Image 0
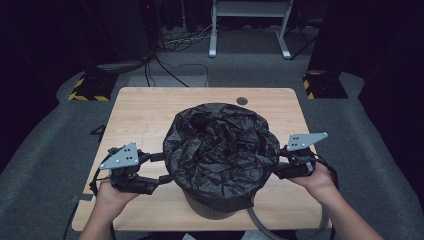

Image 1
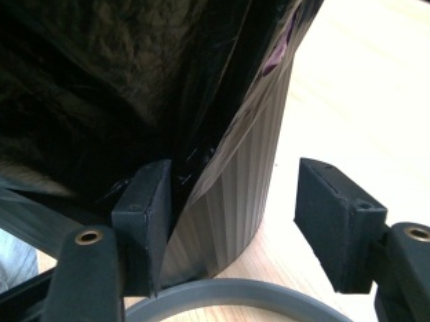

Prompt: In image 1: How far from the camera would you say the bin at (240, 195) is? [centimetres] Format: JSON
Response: {"estimate_cm": 17.6}

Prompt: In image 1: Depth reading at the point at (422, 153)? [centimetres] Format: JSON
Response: {"estimate_cm": 28.8}

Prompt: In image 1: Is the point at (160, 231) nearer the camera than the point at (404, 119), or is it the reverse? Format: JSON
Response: {"estimate": "point at (160, 231)"}

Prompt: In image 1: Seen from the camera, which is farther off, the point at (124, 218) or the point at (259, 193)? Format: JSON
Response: {"estimate": "point at (259, 193)"}

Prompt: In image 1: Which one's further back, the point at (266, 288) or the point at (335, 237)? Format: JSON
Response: {"estimate": "point at (266, 288)"}

